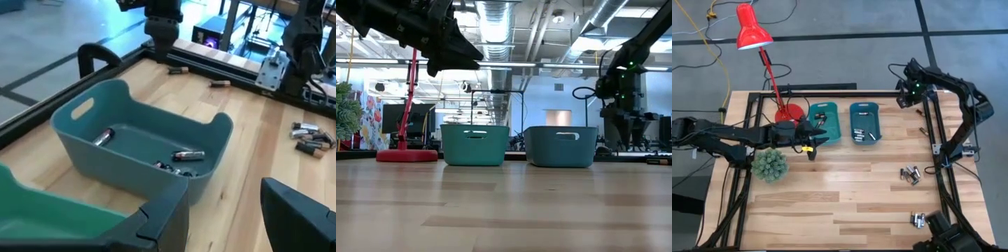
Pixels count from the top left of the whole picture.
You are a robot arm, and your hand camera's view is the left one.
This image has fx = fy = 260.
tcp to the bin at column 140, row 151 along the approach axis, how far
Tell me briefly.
Close to 0.265 meters.

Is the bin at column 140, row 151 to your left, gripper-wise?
yes

